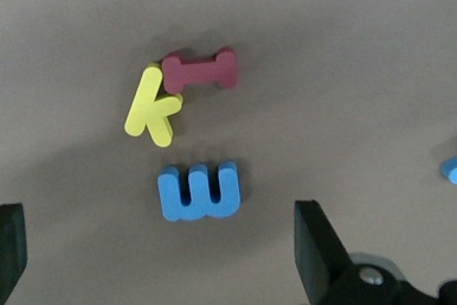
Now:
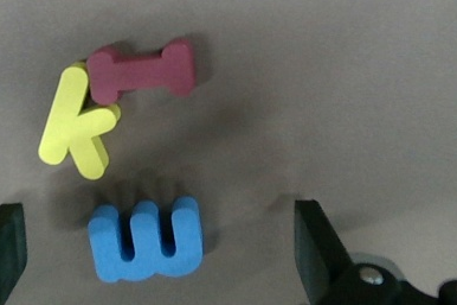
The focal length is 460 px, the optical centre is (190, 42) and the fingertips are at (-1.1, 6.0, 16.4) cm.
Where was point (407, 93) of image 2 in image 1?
[390, 89]
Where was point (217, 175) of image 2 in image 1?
[252, 145]
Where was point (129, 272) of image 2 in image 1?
[186, 214]
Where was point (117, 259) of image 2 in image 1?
[178, 204]
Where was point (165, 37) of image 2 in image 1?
[217, 46]
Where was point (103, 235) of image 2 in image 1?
[168, 187]
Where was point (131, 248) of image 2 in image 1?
[188, 197]
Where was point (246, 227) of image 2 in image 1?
[272, 184]
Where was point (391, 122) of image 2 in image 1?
[378, 110]
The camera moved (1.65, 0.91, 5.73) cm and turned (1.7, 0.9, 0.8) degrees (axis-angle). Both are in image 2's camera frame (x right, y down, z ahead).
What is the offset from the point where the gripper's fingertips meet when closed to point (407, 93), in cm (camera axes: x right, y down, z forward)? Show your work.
In image 1: (390, 89)
Lens distortion: small
Without the rotation = (390, 89) rotated by (-1.7, -0.9, -0.8) degrees = (383, 100)
Disparity in x = 383 - 407 = -24 px
Pixels from centre = 383 - 190 = 193 px
Depth = (focal length · move right - pixels from centre · move ahead) / disparity = (460 · 1.65 - 193 · 5.73) / (-24) = (759 - 1105.89) / (-24) = -346.89 / (-24) = 14.5 cm
Right of the camera = (x - centre x) · depth / focal length = (407 - 190) · 14.5 / 460 = 6.8 cm
Down from the camera = (y - centre y) · depth / focal length = (93 - 42) · 14.5 / 460 = 1.6 cm
From the fingertips = (right, down, depth) - fingertips = (6.8, 1.6, 14.5) - (-1.1, 6.0, 16.4) = (7.9, -4.4, -1.9) cm
Between the fingers? no
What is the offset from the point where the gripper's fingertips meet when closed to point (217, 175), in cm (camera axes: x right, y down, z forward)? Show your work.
In image 1: (252, 145)
Lens distortion: small
Without the rotation = (252, 145) rotated by (-1.7, -0.9, -0.8) degrees = (247, 158)
Disparity in x = 247 - 217 = 30 px
Pixels from centre = 247 - 190 = 57 px
Depth = (focal length · move right - pixels from centre · move ahead) / disparity = (460 · 1.65 - 57 · 5.73) / 30 = (759 - 326.61) / 30 = 432.39 / 30 = 14.4 cm
Right of the camera = (x - centre x) · depth / focal length = (217 - 190) · 14.4 / 460 = 0.8 cm
Down from the camera = (y - centre y) · depth / focal length = (175 - 42) · 14.4 / 460 = 4.2 cm
From the fingertips = (right, down, depth) - fingertips = (0.8, 4.2, 14.4) - (-1.1, 6.0, 16.4) = (1.9, -1.8, -2.0) cm
Between the fingers? no
